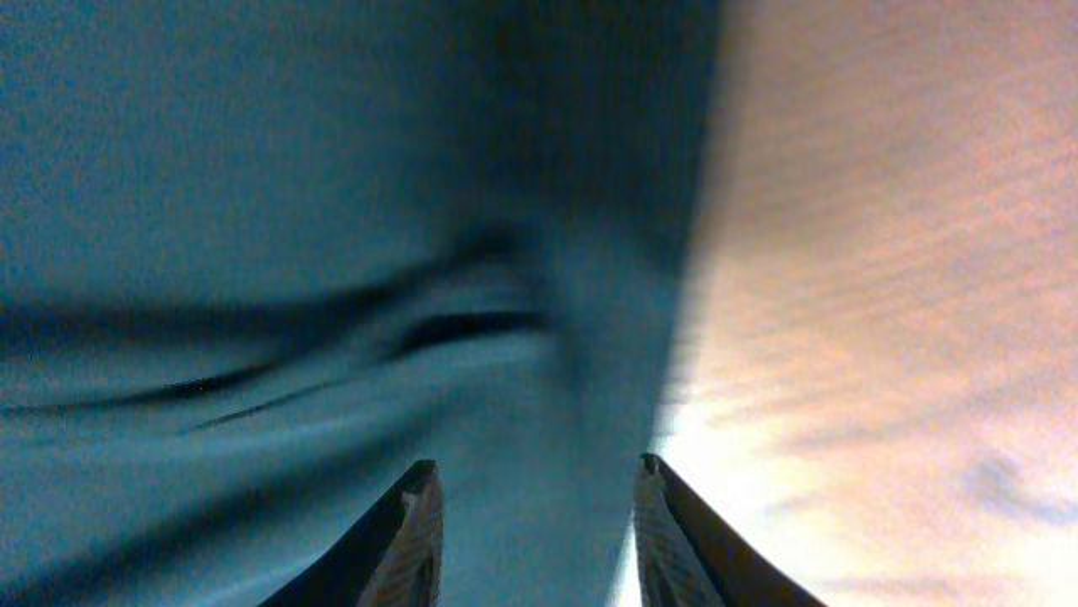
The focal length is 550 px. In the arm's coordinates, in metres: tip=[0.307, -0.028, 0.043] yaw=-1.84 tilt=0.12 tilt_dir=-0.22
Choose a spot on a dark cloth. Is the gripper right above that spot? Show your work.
Dark cloth: pixel (346, 211)
Spot straight below the gripper: (536, 367)
Gap right in the image ≈ -0.047 m
Gap up in the image ≈ 0.042 m
Image right, in the arm's axes = (cos(yaw), sin(yaw)) = (cos(-1.84), sin(-1.84)) = (-0.266, -0.964)
Image up, in the arm's axes = (-sin(yaw), cos(yaw)) = (0.964, -0.266)
Move = gap right * image right + gap up * image up = -0.047 * (-0.266, -0.964) + 0.042 * (0.964, -0.266) = (0.053, 0.034) m
Target = tip + move = (0.307, -0.028) + (0.053, 0.034) = (0.360, 0.006) m
Length of the move = sqrt(0.053^2 + 0.034^2) = 0.063 m
Lined up (within 0.02 m)? 0.063 >= 0.02, so no
